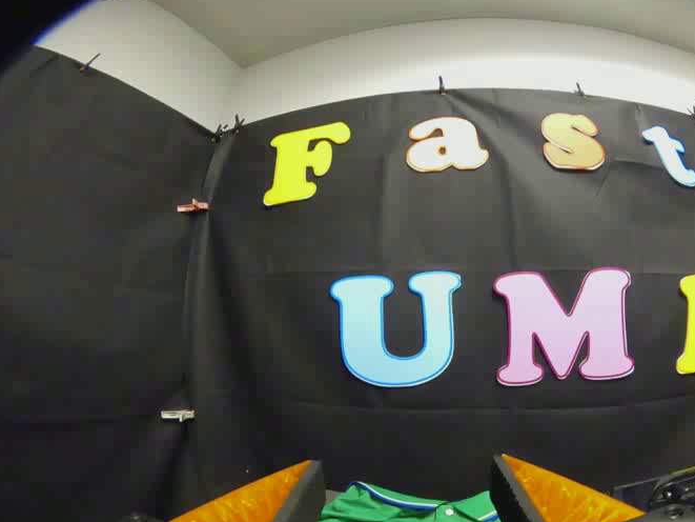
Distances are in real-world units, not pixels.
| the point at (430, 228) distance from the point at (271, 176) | 506 mm |
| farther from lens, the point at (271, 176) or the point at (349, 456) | the point at (271, 176) |
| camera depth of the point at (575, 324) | 658 mm |
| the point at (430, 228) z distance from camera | 825 mm |
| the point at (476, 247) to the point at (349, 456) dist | 700 mm |
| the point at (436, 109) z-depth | 896 mm |
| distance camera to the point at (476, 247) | 780 mm |
